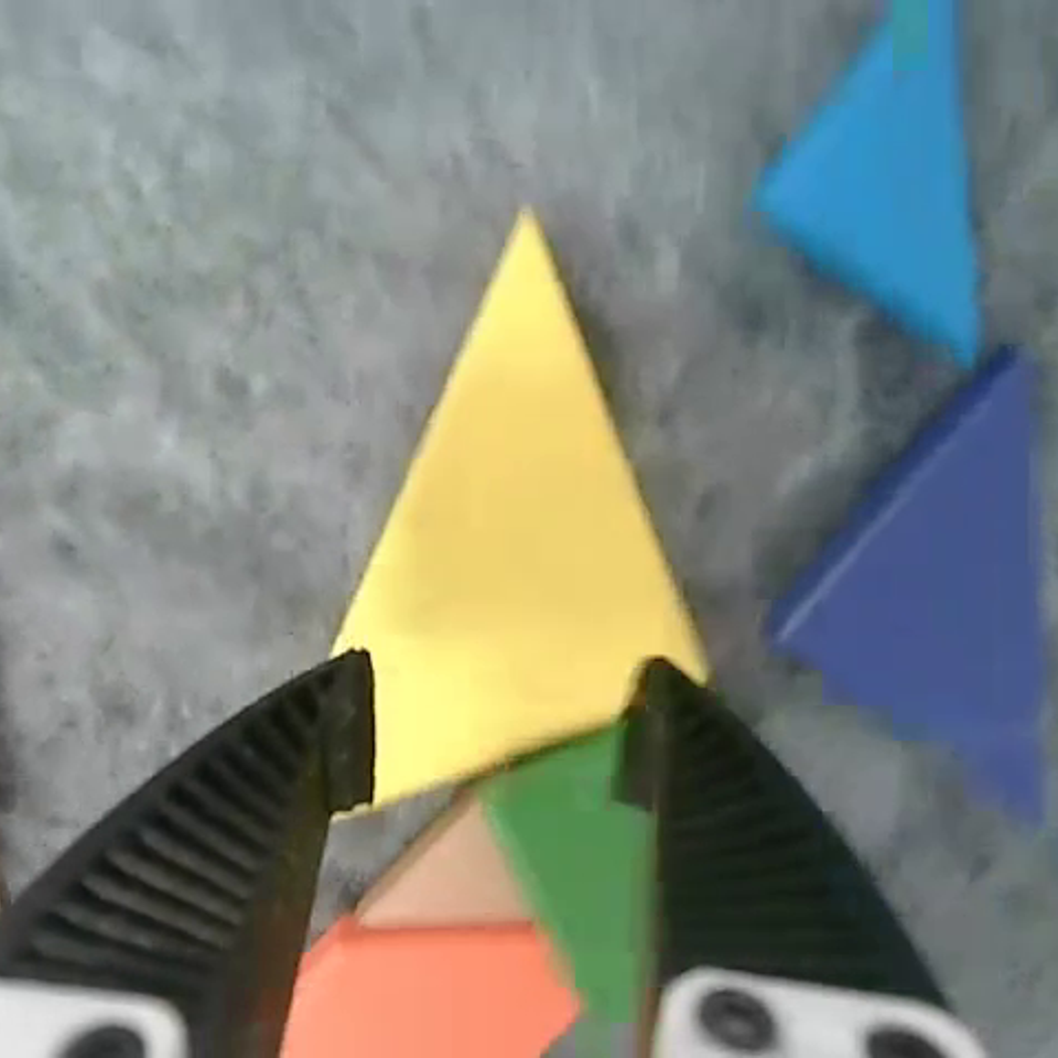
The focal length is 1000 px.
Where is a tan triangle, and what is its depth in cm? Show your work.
Position in the image: (450, 880)
Opposite edges: (358, 920), (502, 854)
Size in pixels = sqrt((502 - 358)^2 + (920 - 854)^2) = 158 px
Physical size ≈ 2.4 cm
Depth = focal length * physical size / size in pixels = 1000 * 2.4 / 158 = 15.2 cm
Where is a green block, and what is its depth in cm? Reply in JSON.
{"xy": [574, 847], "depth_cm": 14.1}
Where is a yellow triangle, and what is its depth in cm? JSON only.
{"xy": [514, 596], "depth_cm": 13.9}
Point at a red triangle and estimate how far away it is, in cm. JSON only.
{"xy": [413, 992], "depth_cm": 15.0}
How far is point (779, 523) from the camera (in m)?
0.14
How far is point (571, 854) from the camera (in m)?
0.14
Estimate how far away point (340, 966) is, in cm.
14.9
